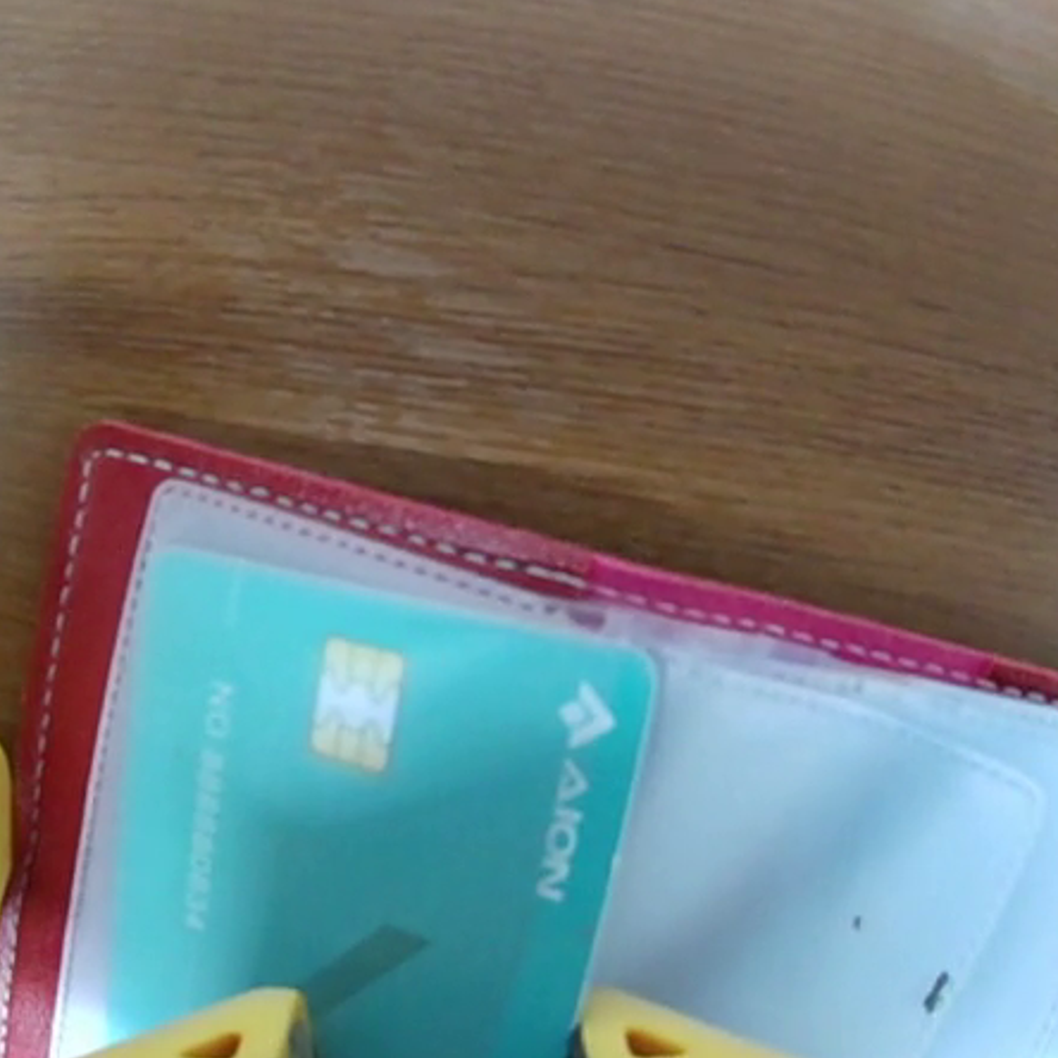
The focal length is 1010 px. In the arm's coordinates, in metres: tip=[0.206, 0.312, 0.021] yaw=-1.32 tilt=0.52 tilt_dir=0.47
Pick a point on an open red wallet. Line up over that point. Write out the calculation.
Open red wallet: pixel (89, 537)
Going straight down, the gripper lands at: (486, 999)
Offset right in the image ≈ -0.047 m
Offset up in the image ≈ 0.046 m
Image right, in the arm's axes = (cos(yaw), sin(yaw)) = (cos(-1.32), sin(-1.32)) = (0.248, -0.969)
Image up, in the arm's axes = (-sin(yaw), cos(yaw)) = (0.969, 0.248)
Move = offset right · image right + offset up · image up = -0.047 · (0.248, -0.969) + 0.046 · (0.969, 0.248) = (0.033, 0.057) m
New position = tip + move = (0.206, 0.312) + (0.033, 0.057) = (0.239, 0.369) m
Distance to move = √(0.033² + 0.057²) = 0.066 m
Lined up before the move (within 0.02 m)? 0.066 ≥ 0.02, so no
